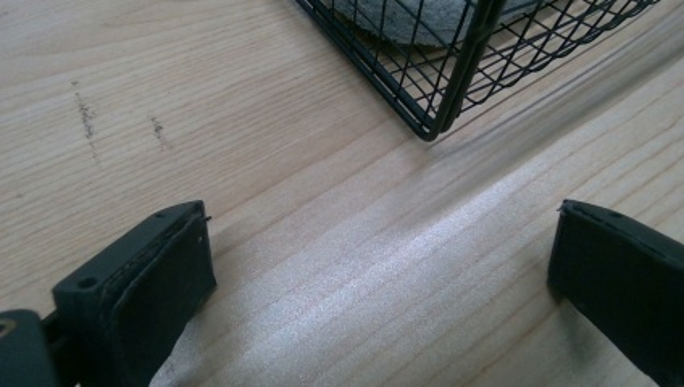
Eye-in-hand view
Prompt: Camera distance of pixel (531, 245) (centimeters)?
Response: It's about 10.0 centimeters away.

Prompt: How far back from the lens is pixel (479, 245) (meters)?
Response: Pixel (479, 245) sits about 0.100 meters away.

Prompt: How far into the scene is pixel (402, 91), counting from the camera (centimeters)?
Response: Estimated at 11.4 centimeters.

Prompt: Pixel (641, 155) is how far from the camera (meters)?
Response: I'd estimate 0.114 meters.

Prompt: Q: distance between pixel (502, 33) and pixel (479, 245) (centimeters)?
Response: It's about 9.3 centimeters.

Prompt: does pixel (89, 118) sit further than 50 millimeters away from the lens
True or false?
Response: True

